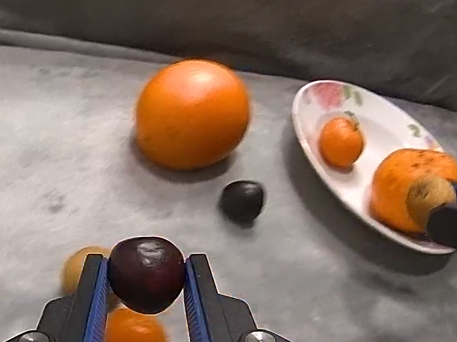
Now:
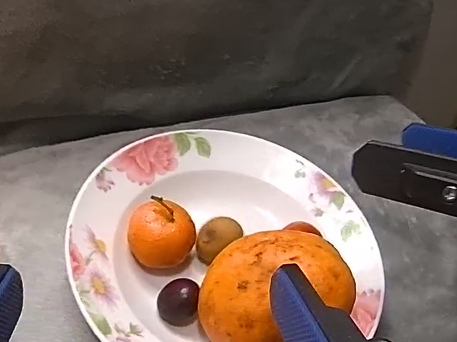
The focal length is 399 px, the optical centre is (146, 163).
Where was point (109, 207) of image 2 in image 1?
[309, 115]
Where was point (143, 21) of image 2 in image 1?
[333, 0]
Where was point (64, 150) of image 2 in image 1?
[254, 77]
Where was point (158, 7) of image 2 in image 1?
out of view
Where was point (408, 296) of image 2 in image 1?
out of view
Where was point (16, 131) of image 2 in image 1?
[220, 53]
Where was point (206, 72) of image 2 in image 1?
[354, 52]
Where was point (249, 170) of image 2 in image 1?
[384, 123]
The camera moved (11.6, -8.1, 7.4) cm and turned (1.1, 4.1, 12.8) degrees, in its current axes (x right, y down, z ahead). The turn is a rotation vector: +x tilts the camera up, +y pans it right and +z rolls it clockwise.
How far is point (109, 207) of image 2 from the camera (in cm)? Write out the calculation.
Same point in image 1: (309, 115)
Lens distortion: too large to triangulate
Estimated depth ~ 22.3 cm
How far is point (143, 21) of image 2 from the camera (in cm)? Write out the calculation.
Same point in image 1: (333, 0)
Lens distortion: too large to triangulate
Estimated depth ~ 25.9 cm
